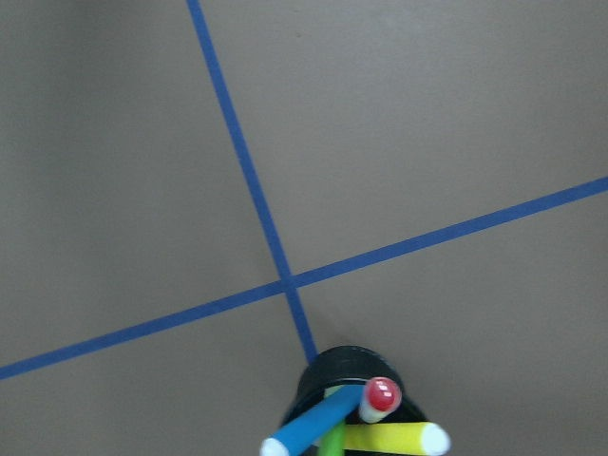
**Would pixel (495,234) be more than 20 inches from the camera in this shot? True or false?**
False

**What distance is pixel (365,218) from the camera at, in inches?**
13.4 inches

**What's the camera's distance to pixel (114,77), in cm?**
36.6 centimeters

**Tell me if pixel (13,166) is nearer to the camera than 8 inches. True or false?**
False

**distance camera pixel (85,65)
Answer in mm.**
369 millimeters

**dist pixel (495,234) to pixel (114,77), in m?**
0.332 meters

